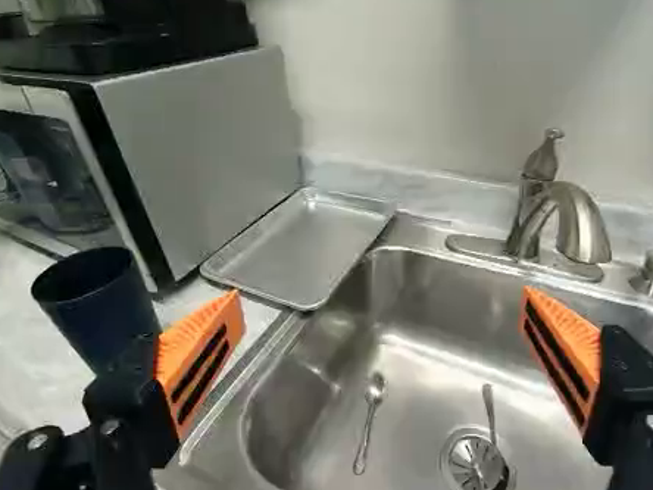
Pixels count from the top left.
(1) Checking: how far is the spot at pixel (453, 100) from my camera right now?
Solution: 59.3 cm
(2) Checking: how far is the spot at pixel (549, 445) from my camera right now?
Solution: 53.4 cm
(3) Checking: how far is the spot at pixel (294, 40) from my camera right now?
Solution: 68.4 cm
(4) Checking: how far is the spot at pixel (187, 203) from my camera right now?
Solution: 55.9 cm
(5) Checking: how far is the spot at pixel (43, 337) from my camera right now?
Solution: 56.9 cm
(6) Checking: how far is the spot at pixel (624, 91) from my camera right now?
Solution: 45.6 cm
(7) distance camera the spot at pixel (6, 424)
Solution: 47.9 cm
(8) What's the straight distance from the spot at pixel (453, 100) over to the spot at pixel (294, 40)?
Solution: 33.9 cm
